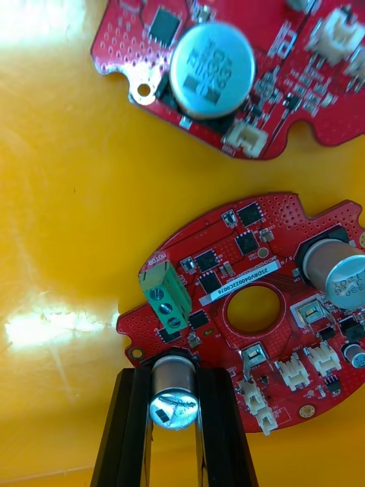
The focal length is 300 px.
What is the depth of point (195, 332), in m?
0.104
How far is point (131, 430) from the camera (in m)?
0.078
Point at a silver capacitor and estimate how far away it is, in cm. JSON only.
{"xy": [175, 392], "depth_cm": 9.0}
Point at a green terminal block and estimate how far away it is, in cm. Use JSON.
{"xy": [166, 293], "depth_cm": 8.6}
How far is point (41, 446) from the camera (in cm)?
12.6
